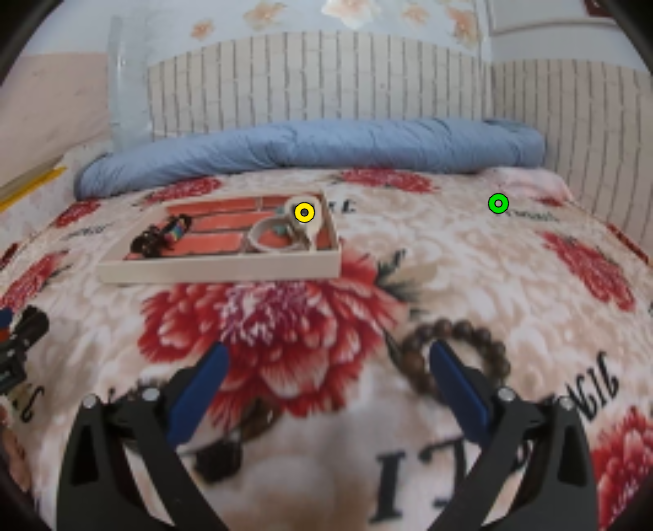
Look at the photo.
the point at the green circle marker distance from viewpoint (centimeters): 52.6
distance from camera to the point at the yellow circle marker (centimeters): 34.7
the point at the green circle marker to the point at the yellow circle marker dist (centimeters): 51.4
